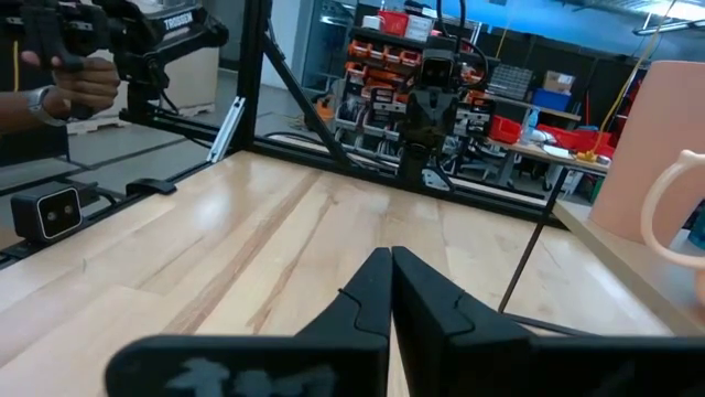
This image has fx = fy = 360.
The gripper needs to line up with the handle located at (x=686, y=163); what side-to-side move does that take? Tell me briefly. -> Best guess: 15.8cm to the right.
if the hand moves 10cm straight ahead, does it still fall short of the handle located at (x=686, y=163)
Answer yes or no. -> no
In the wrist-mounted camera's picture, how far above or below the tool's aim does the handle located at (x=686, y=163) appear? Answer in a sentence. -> Moving 1.0cm up aligns it.
